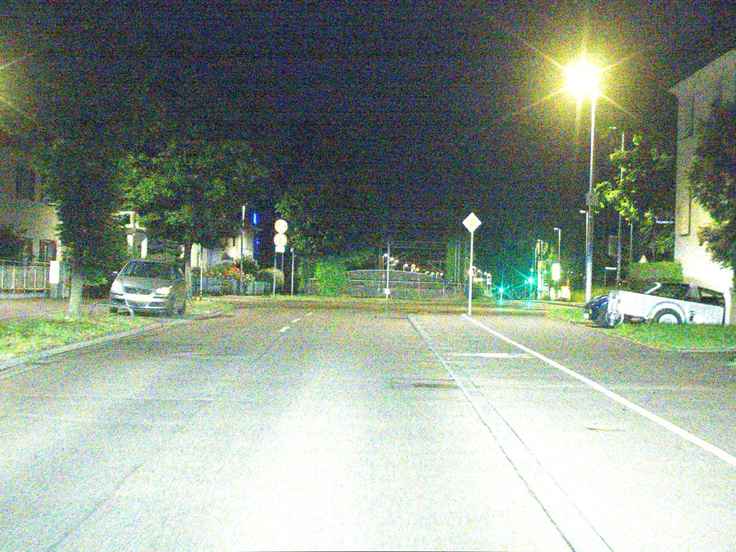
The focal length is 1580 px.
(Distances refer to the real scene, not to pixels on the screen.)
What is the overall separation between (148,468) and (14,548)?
129 inches

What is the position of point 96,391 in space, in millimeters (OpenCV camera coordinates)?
(-3008, 1267, 17442)

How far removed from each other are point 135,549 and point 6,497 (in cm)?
187

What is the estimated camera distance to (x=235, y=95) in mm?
56724

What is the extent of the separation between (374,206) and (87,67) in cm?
4390

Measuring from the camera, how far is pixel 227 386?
1844cm

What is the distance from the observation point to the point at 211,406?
16098 mm

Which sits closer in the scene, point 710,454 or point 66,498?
point 66,498

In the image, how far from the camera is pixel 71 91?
102 ft

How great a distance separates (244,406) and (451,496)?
6059 millimetres

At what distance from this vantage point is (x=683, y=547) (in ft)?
27.7

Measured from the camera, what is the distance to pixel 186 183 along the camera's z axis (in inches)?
1864

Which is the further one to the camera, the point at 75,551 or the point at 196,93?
the point at 196,93

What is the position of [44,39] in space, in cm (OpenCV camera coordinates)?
(-612, -446, 2983)

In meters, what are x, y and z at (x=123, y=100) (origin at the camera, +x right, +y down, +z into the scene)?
(-4.42, -3.15, 28.49)

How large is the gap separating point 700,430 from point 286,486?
5229mm

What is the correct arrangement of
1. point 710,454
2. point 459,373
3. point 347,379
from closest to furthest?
1. point 710,454
2. point 347,379
3. point 459,373

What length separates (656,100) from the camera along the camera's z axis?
6342 centimetres

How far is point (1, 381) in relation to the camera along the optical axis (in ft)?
61.0

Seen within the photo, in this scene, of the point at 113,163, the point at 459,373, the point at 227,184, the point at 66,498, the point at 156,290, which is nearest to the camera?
the point at 66,498

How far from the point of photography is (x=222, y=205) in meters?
48.3

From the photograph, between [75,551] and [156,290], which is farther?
[156,290]

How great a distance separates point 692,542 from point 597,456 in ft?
12.5
